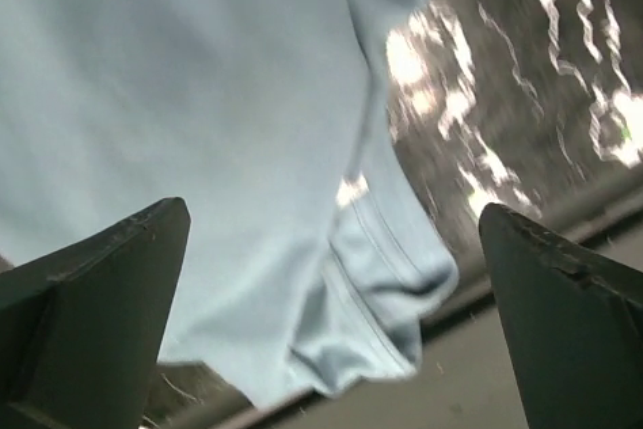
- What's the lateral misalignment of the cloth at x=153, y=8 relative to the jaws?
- left 6.8 centimetres
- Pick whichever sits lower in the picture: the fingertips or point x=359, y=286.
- point x=359, y=286
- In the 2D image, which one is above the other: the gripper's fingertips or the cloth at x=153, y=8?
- the cloth at x=153, y=8
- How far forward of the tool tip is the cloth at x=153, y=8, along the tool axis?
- 8.4 centimetres
